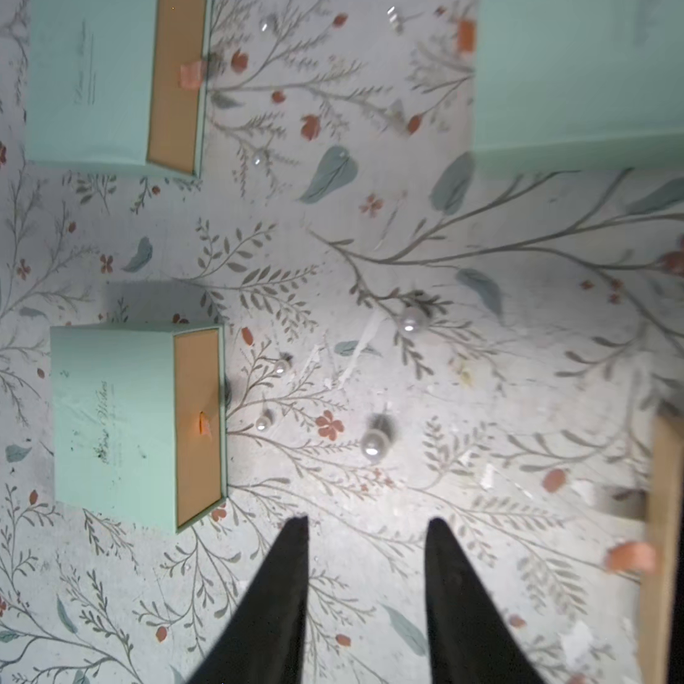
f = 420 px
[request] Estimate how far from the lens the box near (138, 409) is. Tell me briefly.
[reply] Roughly 21 cm from the viewpoint.
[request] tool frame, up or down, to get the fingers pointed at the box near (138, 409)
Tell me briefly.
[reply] Shift down.
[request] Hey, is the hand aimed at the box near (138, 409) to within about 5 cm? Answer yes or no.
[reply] no
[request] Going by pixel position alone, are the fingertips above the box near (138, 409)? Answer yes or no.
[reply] No.
